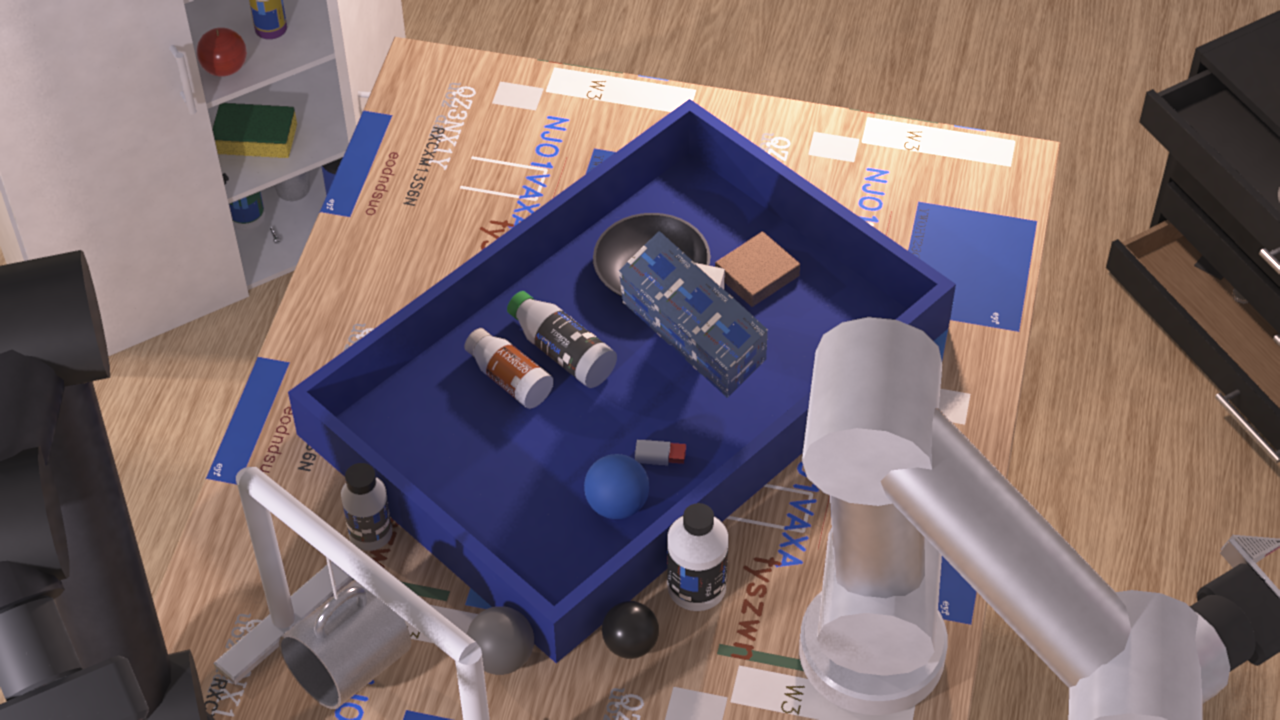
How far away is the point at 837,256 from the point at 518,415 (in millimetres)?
415

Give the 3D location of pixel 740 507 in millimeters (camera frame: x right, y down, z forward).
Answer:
(104, 153, 2346)

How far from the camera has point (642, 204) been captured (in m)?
2.605

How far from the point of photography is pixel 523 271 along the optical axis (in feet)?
8.303

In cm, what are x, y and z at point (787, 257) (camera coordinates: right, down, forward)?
(16.5, -11.5, 252.5)

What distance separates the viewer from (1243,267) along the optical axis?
10.824ft

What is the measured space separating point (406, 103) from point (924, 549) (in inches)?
37.89

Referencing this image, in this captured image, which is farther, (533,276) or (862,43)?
(862,43)

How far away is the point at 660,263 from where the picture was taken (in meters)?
2.323

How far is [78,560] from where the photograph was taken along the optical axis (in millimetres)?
1897

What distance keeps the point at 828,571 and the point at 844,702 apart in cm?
13.9

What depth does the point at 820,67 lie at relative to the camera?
377.1 cm

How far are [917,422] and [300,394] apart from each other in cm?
75.0

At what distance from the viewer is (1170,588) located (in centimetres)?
313.2

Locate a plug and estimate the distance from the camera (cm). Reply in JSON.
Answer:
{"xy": [659, 452], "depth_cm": 236.6}

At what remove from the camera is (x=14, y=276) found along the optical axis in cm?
177.0

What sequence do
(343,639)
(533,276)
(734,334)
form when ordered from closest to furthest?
(343,639) → (734,334) → (533,276)

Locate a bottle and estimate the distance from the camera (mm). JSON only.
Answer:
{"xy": [697, 559], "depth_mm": 2198}

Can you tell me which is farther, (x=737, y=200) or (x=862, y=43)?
(x=862, y=43)
